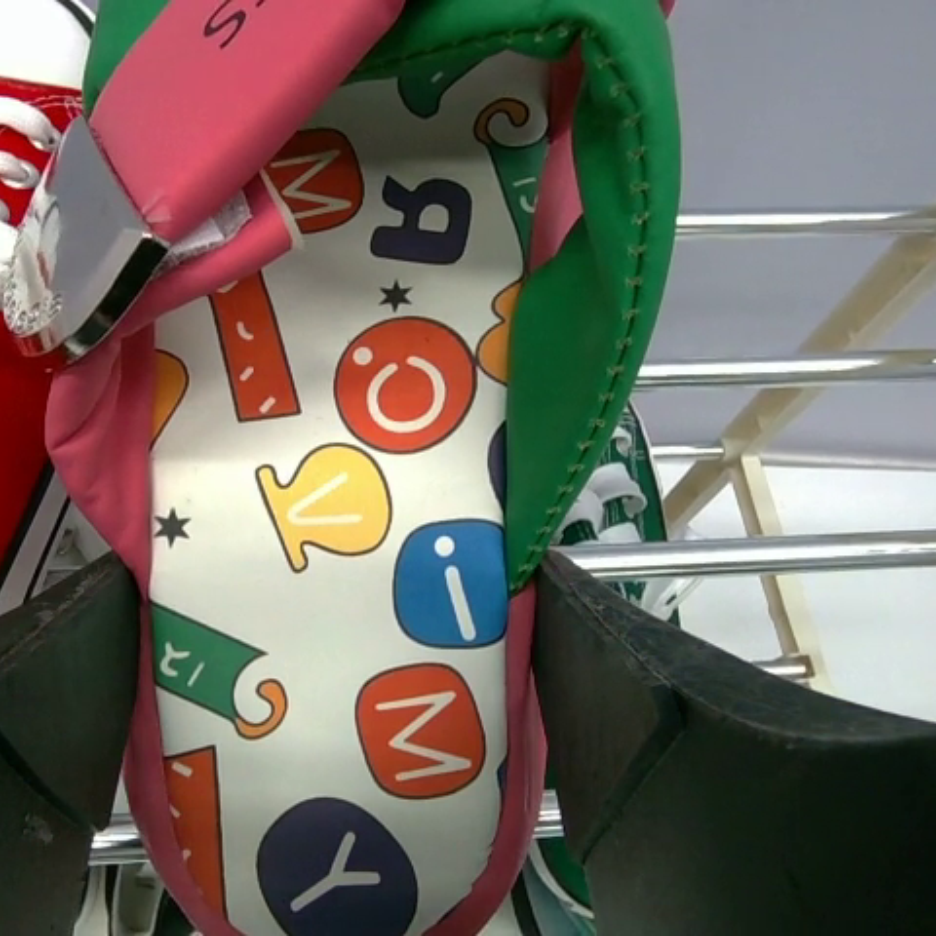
Which side of the flip-flop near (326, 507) would you tap to send it away from the middle of the picture, right or left? Answer: Right.
If the robot turns its camera a little to the right, does the flip-flop move toward the middle of the view? Answer: No.
